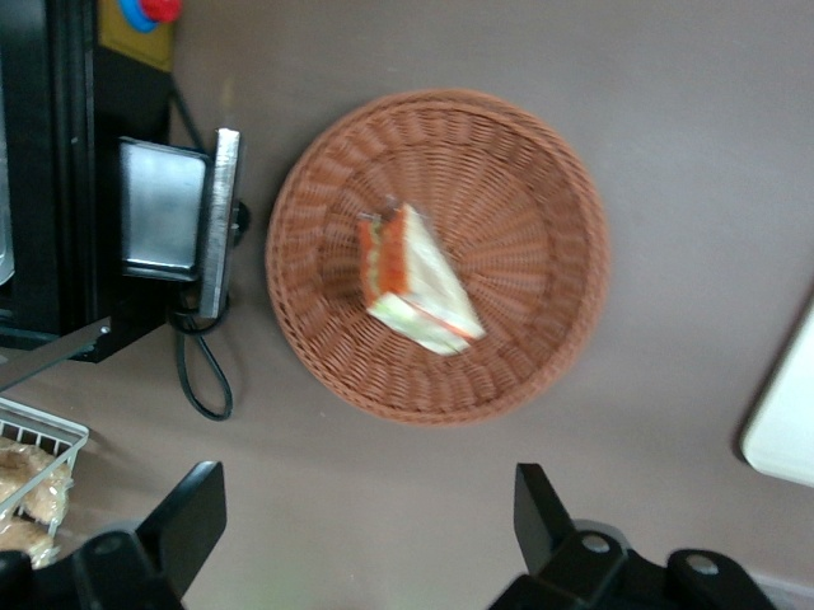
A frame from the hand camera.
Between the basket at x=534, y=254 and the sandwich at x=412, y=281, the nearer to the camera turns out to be the sandwich.
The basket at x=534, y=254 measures 288 millimeters across.
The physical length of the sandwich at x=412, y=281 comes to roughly 153 millimeters.
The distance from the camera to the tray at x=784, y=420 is 512 millimeters.
